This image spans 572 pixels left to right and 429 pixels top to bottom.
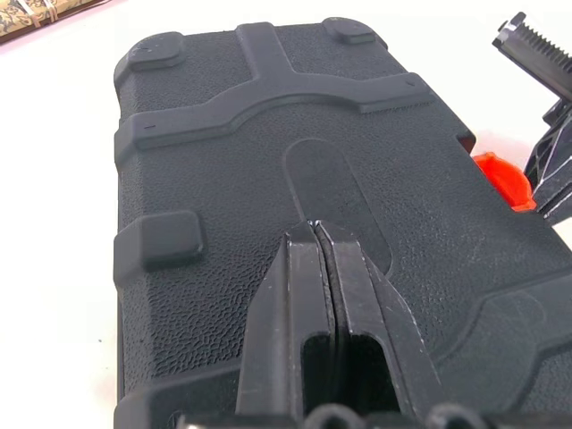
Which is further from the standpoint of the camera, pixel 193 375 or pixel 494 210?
pixel 494 210

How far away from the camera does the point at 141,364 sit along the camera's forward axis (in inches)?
3.34

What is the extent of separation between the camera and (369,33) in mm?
173

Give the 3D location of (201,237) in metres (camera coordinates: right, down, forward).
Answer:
(-0.024, 0.007, 0.100)

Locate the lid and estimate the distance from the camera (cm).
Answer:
[224, 134], 12.5 cm

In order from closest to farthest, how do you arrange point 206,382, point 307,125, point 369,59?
point 206,382
point 307,125
point 369,59

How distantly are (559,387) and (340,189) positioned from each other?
7.7cm

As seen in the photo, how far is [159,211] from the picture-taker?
0.106 metres

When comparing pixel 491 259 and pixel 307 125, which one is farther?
pixel 307 125

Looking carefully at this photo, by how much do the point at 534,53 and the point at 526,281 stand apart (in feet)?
0.368

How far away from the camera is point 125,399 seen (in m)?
0.081

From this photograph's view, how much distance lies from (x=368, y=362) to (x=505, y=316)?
0.058m

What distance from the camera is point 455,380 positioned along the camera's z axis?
0.083 metres

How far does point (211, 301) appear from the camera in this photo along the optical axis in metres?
0.093

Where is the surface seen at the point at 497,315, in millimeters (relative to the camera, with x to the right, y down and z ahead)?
(58, 27, 94)

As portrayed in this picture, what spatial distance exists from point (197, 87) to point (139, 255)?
0.080 metres

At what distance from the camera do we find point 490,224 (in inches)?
4.50

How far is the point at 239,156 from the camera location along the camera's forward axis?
4.72 inches
